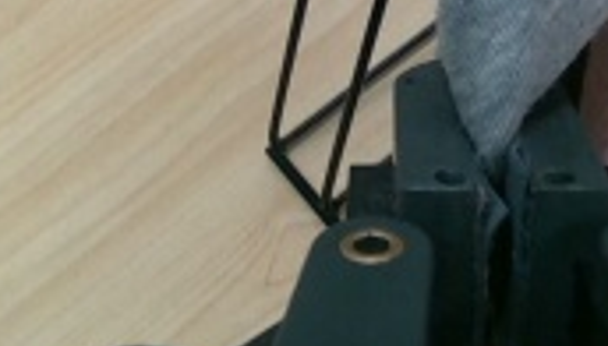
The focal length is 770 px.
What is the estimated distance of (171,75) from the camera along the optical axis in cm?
29.3

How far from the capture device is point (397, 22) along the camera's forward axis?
27.9 centimetres

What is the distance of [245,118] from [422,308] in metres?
0.22

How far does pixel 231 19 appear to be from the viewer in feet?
0.98

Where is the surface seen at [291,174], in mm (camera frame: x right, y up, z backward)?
(-3, 0, -261)

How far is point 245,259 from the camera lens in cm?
25.5

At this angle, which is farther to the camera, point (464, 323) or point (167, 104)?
point (167, 104)

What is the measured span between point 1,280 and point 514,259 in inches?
8.86

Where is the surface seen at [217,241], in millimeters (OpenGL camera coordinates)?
(-27, -22, -260)

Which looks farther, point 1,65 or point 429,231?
point 1,65

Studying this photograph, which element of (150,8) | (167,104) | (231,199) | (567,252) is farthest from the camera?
(150,8)

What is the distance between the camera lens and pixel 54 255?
0.27 meters

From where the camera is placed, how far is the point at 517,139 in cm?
8.9

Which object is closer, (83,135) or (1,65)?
(83,135)

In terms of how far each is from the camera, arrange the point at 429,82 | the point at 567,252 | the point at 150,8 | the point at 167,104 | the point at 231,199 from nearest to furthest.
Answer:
1. the point at 567,252
2. the point at 429,82
3. the point at 231,199
4. the point at 167,104
5. the point at 150,8

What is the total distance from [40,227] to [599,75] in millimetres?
226

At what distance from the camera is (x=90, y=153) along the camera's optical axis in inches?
11.29

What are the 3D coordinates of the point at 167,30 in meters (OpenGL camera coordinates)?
(-0.053, 0.056, -0.303)

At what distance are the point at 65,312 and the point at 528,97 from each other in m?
0.21

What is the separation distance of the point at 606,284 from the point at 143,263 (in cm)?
21.1

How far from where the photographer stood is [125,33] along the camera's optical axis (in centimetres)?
30.7

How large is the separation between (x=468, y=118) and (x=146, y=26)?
236 mm

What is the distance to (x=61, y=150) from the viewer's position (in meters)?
0.29
